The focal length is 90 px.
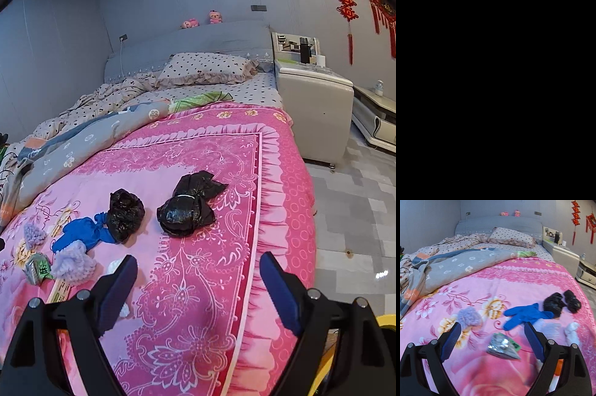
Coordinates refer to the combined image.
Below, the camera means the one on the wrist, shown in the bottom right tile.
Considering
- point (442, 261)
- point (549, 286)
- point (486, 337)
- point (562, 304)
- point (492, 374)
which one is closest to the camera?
point (492, 374)

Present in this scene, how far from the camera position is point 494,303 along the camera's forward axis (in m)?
0.317

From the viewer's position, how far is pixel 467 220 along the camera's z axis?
1.595 meters

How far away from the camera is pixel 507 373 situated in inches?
5.93

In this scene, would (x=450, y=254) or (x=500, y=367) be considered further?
(x=450, y=254)

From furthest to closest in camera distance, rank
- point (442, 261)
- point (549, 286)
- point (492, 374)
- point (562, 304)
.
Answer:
point (442, 261)
point (549, 286)
point (562, 304)
point (492, 374)

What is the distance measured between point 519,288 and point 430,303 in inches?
14.82

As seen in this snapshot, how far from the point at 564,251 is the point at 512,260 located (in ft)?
2.839

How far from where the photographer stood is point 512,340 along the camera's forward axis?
0.672 feet

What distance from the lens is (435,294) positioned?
34.6 cm

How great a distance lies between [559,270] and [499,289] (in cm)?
46.8

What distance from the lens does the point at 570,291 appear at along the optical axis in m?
0.318

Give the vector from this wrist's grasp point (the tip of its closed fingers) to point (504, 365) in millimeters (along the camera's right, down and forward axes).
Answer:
(24, 116, 37)

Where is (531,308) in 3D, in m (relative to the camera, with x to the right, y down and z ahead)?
(0.105, 0.034, 0.273)

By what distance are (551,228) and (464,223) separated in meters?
2.032

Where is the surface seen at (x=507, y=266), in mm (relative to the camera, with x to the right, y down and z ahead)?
(64, -202, 563)

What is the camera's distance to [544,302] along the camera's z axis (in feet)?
0.956

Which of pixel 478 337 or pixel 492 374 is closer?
pixel 492 374

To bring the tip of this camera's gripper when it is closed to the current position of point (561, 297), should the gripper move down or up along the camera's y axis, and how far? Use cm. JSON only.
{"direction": "up", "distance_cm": 3.7}

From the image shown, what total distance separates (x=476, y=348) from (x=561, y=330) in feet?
0.837

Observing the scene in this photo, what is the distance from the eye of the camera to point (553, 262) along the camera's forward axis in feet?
2.045

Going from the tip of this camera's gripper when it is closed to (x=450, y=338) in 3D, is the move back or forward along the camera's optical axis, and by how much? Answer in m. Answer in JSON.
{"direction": "back", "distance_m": 0.052}

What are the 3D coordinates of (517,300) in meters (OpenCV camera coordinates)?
(0.070, 0.010, 0.334)

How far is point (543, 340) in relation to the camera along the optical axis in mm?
77

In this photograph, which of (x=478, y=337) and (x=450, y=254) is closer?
(x=478, y=337)

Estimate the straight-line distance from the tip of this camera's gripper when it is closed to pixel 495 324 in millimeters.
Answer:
136

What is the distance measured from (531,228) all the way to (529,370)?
2062 mm
